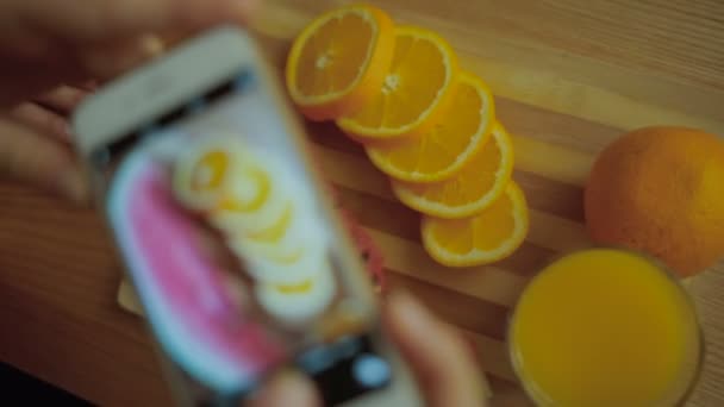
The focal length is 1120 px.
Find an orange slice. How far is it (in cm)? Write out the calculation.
Position in the image: (442, 138)
Opposite edges: (389, 175), (492, 100)
Size in the image = sqrt((492 - 389)^2 + (175 - 100)^2) = 127 px
Real size ≈ 7.0 cm
Distance = focal length * real size / size in the image = 1120 * 7.0 / 127 = 61.7 cm
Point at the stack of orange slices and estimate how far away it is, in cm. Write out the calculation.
Position in the image: (414, 126)
Opposite edges: (322, 14), (517, 248)
Size in the image = sqrt((517 - 322)^2 + (248 - 14)^2) = 305 px
Real size ≈ 16.7 cm
Distance = focal length * real size / size in the image = 1120 * 16.7 / 305 = 61.3 cm
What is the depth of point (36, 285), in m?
0.66
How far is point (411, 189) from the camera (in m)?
0.62
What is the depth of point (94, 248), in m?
0.66
